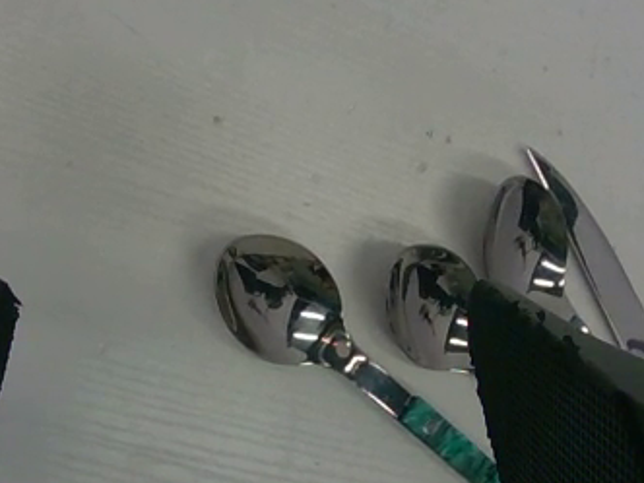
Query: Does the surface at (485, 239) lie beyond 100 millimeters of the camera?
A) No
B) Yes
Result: B
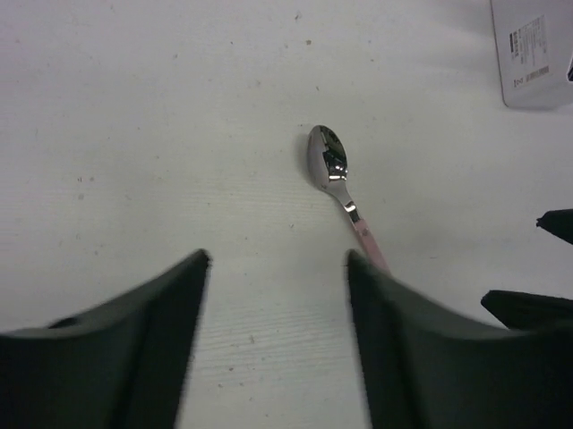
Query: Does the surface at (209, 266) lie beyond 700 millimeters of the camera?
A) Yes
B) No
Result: B
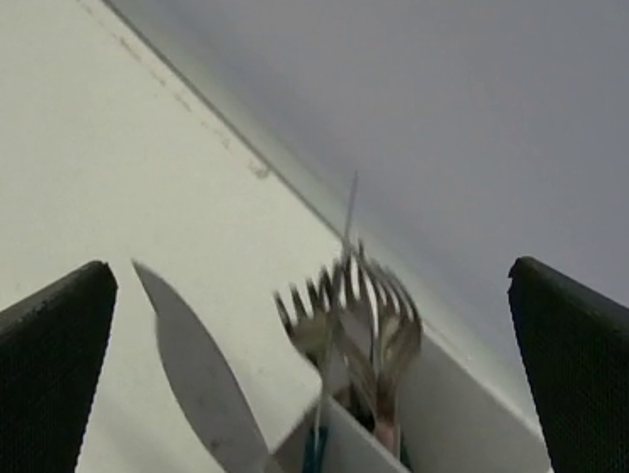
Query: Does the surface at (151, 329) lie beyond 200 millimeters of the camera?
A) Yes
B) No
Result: A
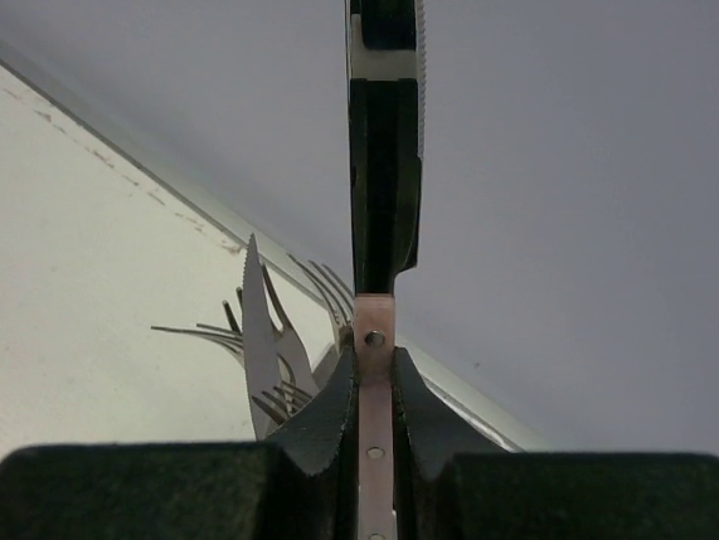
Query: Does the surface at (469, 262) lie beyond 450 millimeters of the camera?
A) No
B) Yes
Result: A
